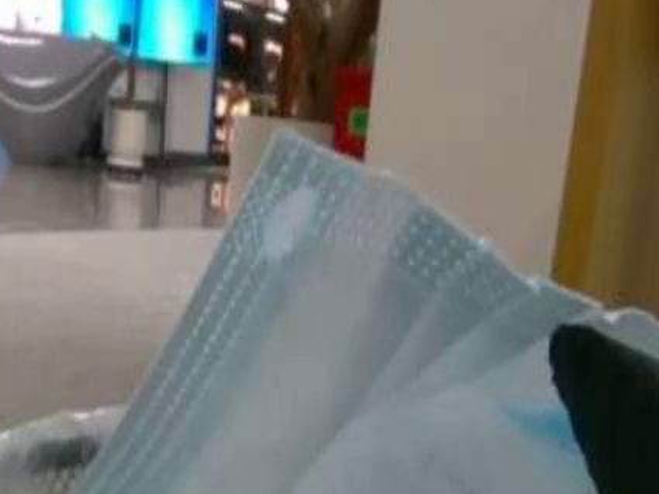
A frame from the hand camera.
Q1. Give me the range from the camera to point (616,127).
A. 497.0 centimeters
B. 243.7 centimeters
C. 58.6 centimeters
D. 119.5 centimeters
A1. C.

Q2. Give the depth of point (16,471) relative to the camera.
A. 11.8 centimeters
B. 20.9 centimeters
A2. B.

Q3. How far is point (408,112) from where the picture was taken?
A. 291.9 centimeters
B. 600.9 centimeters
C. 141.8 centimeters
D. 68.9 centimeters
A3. C.

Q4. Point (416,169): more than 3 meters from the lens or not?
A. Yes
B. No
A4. B.

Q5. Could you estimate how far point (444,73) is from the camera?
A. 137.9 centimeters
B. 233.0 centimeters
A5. A.

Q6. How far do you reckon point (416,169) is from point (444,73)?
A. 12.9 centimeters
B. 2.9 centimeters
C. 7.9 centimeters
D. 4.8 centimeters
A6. A.

